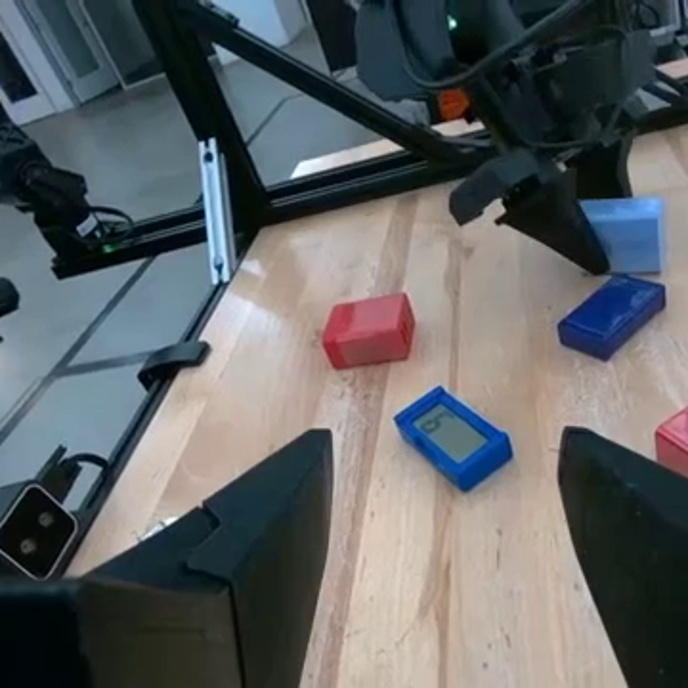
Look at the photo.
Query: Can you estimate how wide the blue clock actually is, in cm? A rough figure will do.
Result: ~4 cm
